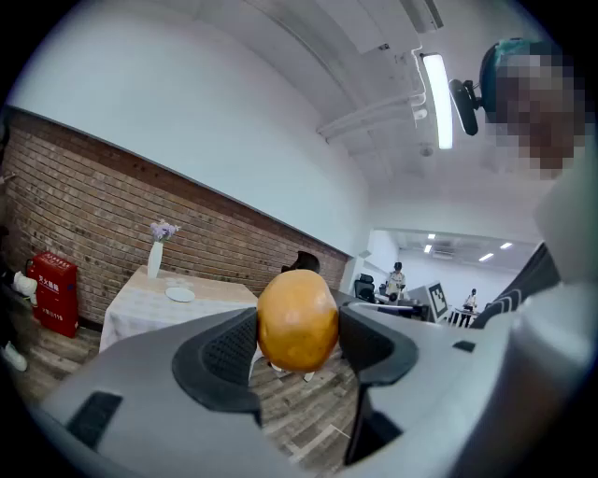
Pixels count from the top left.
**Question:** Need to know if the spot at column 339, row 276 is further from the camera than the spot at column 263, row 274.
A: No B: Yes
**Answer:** B

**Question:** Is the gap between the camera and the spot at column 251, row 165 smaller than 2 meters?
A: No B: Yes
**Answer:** B

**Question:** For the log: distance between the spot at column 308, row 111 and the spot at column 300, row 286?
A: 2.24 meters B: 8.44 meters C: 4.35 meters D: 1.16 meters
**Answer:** A

